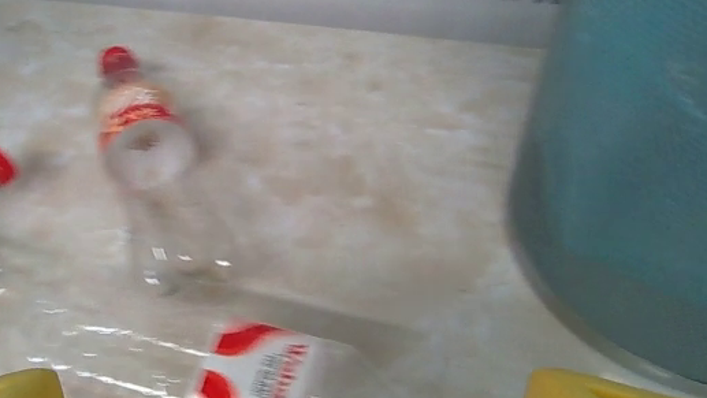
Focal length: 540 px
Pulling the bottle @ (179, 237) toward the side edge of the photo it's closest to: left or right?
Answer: Left.
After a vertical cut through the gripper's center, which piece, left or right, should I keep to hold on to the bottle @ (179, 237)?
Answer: Left.
